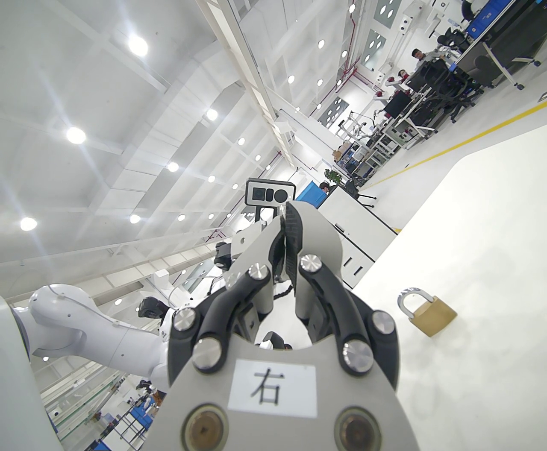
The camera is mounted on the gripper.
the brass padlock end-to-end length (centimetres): 6.2
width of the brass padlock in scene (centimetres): 4.3
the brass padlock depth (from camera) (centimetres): 23.1
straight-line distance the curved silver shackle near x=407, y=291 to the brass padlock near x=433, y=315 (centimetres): 3.7
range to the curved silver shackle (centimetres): 24.7
